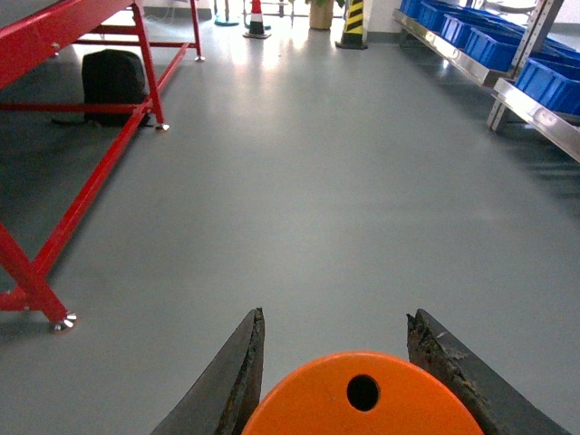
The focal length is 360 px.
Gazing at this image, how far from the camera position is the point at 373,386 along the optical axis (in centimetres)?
6.5

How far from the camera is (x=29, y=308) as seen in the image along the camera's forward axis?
106.8cm

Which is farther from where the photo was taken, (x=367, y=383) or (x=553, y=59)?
(x=553, y=59)

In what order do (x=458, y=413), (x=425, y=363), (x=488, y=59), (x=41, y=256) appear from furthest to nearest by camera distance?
(x=488, y=59) > (x=41, y=256) > (x=425, y=363) > (x=458, y=413)

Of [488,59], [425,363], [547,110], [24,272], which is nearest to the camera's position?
[425,363]

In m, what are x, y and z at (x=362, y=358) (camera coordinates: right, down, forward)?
(0.013, 0.026, 0.070)

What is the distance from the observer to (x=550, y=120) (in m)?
1.766

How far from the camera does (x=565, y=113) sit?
1.813 m

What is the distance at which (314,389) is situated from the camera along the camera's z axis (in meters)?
0.065

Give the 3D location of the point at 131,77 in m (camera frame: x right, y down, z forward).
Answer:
(-0.931, -0.849, 2.061)

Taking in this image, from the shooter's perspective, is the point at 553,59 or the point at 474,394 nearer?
the point at 474,394

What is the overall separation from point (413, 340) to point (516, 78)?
102.85 inches

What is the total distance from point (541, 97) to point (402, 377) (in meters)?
2.281

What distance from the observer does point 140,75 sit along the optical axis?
2110 mm

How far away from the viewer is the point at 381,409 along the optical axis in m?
0.063

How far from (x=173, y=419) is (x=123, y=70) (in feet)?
7.713

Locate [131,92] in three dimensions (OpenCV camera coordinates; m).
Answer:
(-0.953, -0.779, 2.111)

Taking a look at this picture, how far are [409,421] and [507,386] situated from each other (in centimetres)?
2.7

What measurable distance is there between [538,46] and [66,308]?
8.690 feet

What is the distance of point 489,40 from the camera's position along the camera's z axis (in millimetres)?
2263

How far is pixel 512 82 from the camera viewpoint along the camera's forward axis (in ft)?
6.889

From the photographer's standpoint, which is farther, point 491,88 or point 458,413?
point 491,88
